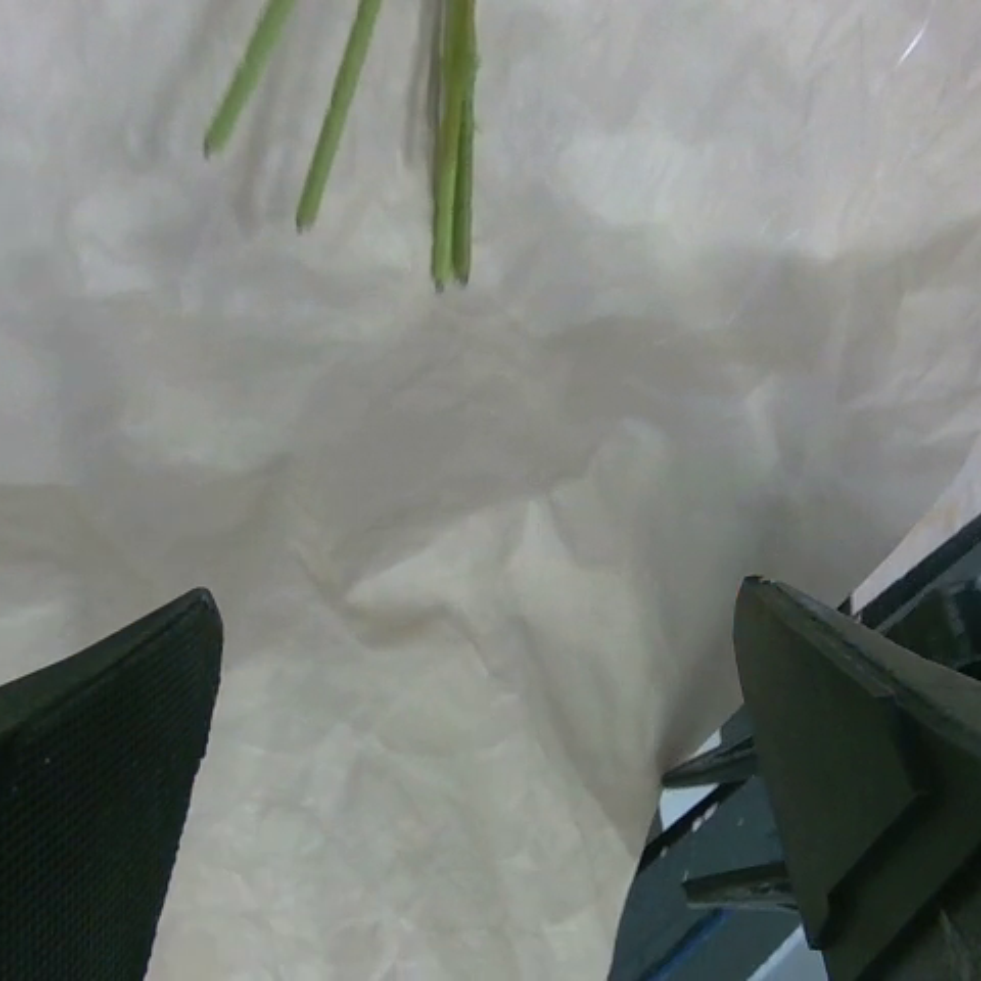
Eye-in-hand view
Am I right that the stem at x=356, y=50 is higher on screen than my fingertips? yes
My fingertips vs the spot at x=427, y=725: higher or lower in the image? higher
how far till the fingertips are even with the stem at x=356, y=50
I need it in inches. 6.5 in
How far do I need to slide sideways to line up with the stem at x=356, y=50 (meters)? left by 0.036 m
